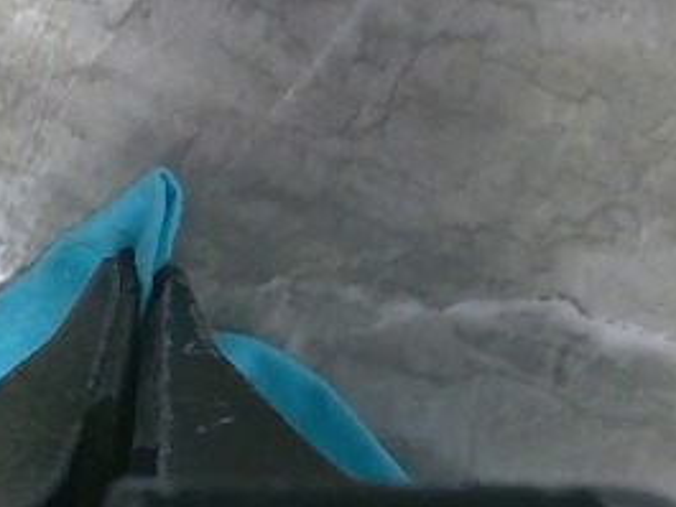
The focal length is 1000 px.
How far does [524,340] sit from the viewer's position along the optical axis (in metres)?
0.164

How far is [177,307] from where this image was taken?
122 millimetres

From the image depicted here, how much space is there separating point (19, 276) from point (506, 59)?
80mm

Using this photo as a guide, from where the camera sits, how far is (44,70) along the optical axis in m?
0.140

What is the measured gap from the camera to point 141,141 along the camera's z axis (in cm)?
14.5

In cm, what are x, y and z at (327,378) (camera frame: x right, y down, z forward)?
(-0.2, 2.0, 16.1)

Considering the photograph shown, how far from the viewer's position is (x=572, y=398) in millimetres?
169

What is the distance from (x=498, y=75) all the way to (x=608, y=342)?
1.85 inches

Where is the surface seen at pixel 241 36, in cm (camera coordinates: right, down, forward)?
(-1.4, -3.2, 14.3)

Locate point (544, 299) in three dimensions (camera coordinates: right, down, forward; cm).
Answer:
(3.2, 0.7, 16.3)

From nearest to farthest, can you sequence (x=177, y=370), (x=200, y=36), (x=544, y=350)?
(x=177, y=370)
(x=200, y=36)
(x=544, y=350)

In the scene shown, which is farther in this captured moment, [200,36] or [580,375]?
[580,375]

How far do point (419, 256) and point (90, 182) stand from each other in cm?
5.2

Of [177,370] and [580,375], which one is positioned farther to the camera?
[580,375]

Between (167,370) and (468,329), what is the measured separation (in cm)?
7.2

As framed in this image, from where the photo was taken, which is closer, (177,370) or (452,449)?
(177,370)

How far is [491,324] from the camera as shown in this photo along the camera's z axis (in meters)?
0.163

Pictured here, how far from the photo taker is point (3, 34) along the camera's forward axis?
0.138m

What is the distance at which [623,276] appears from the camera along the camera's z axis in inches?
6.43

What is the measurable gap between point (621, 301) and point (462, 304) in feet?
0.082

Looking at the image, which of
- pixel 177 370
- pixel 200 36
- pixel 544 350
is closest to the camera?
pixel 177 370

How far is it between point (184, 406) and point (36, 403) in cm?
1.3

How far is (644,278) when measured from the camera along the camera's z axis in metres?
0.164
